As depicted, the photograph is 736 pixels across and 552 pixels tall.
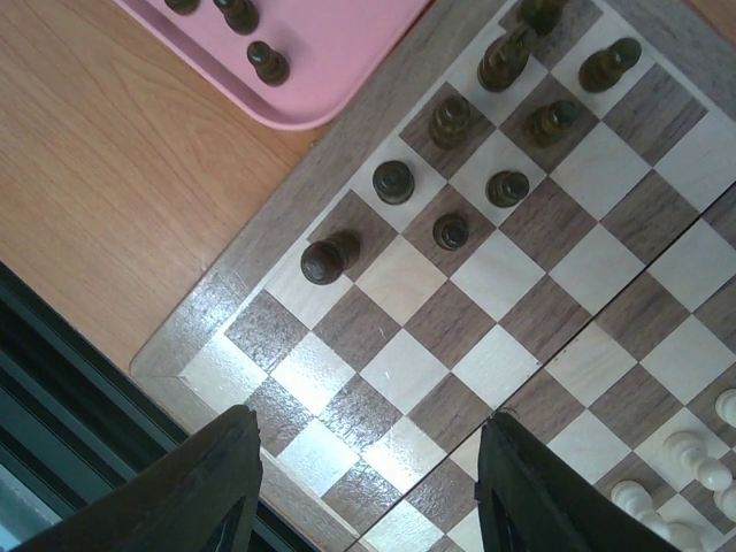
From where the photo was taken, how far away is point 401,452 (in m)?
0.215

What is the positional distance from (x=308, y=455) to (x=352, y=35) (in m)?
0.204

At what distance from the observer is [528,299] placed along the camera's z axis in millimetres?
200

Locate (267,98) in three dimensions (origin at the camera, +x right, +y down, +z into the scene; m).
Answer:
(-0.050, -0.087, 0.221)

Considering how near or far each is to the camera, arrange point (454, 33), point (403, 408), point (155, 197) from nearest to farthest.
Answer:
point (454, 33)
point (403, 408)
point (155, 197)

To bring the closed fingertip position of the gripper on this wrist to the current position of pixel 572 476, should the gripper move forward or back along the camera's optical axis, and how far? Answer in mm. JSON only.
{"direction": "back", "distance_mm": 31}

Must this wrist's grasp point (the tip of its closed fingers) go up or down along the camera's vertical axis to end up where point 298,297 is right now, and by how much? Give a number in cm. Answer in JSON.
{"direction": "up", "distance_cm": 2.4}

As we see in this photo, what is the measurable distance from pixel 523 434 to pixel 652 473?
178mm

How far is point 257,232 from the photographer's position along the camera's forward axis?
0.208 meters

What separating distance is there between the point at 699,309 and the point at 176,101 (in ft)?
0.870

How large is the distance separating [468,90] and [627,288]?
110 millimetres

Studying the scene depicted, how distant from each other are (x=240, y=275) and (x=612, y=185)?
17.0 cm

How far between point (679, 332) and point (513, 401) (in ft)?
0.256

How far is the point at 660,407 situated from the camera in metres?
0.202

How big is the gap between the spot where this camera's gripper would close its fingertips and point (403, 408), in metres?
0.121

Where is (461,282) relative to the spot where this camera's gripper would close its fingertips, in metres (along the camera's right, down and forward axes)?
(0.041, -0.031, 0.107)

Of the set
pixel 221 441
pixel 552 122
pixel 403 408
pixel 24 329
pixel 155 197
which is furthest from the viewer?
pixel 24 329

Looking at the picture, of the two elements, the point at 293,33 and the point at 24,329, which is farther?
the point at 24,329

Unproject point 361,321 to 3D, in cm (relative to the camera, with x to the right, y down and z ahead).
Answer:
(-0.3, 2.1, 20.9)

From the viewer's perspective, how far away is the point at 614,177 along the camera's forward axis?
7.48 inches

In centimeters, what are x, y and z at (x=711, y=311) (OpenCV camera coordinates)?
(14.9, 1.6, 19.4)

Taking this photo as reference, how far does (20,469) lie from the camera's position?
0.875 ft

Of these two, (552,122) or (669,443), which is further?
(669,443)

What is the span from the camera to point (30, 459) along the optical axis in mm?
266

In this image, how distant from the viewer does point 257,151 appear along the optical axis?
0.228 metres

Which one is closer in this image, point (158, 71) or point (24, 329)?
point (158, 71)

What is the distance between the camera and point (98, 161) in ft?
0.772
